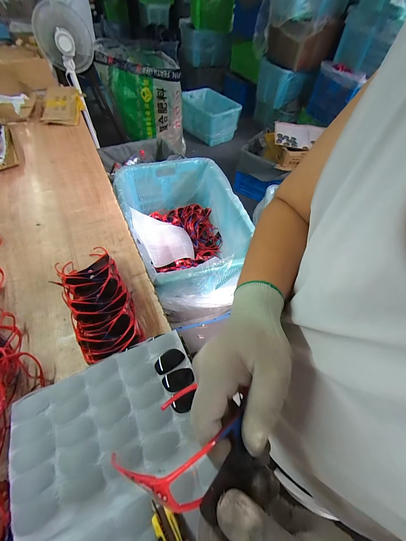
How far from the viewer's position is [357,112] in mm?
207

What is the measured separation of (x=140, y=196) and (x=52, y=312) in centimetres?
77.3

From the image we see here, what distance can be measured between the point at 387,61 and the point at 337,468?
36.2 cm

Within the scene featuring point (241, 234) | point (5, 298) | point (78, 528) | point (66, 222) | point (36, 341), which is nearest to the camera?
point (78, 528)

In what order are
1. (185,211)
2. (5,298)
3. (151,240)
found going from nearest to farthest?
(5,298)
(151,240)
(185,211)

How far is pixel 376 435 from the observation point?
7.14 inches

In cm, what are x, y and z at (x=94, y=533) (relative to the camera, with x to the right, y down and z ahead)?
(-14.5, 35.3, 30.2)

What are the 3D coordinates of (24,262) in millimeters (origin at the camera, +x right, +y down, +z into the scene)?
(-522, -22, 657)

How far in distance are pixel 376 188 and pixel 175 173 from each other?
42.37 inches

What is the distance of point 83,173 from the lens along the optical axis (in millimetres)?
925

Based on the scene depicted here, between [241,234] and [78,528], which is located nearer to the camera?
[78,528]

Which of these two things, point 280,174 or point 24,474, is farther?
point 280,174

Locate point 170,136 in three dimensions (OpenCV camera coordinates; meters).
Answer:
(-0.303, -1.253, 2.091)

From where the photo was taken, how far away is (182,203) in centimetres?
127.7

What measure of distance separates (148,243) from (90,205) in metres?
0.277

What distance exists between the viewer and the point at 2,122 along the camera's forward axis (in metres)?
1.062

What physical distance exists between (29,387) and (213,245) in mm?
921

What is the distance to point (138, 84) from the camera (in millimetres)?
1695

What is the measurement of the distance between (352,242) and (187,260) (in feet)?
2.928

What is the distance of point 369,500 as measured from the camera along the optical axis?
186 mm

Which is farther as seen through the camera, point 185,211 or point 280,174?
point 280,174

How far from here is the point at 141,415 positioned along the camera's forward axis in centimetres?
36.8

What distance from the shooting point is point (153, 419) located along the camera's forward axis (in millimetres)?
366
